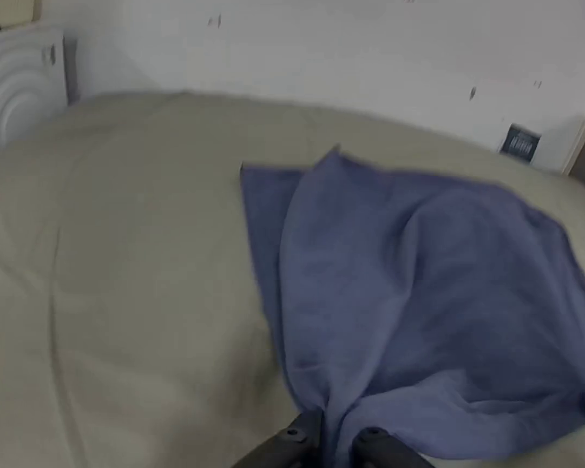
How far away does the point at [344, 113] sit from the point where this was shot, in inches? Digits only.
26.0
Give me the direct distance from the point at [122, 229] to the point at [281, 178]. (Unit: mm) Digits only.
179
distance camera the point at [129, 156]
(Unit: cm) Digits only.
41.9
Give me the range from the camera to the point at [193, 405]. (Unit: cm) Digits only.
16.0
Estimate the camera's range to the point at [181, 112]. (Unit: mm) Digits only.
580
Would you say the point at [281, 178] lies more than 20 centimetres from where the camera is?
yes
